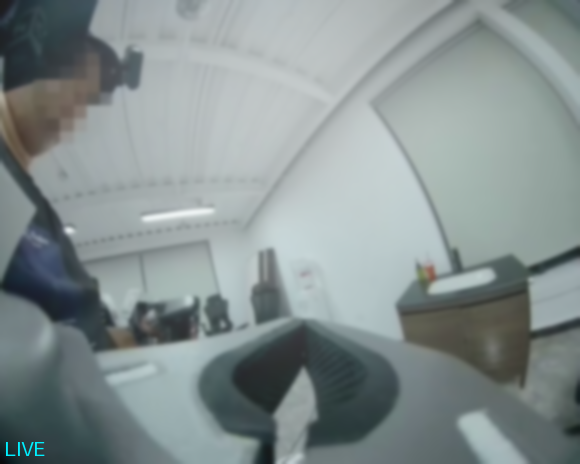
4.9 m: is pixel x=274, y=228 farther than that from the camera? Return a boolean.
false

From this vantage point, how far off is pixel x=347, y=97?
1.47 m

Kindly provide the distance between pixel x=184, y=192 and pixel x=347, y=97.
2.47 m

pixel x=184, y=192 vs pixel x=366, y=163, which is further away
pixel x=184, y=192

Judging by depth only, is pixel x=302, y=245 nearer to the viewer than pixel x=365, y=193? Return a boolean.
false

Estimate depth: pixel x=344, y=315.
1.87 m

